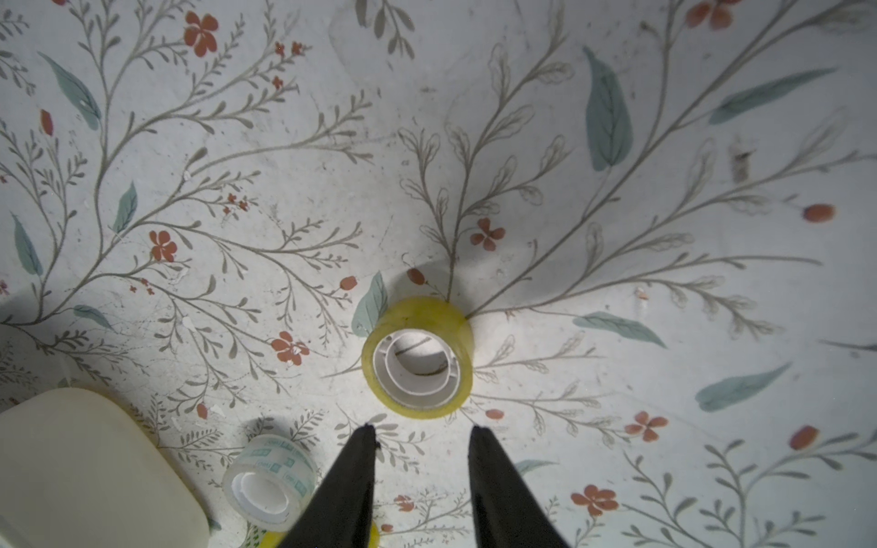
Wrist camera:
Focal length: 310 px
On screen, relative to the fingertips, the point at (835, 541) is lower.
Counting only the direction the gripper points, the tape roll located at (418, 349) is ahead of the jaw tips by 5 centimetres.
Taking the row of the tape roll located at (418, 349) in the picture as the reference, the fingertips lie below it.
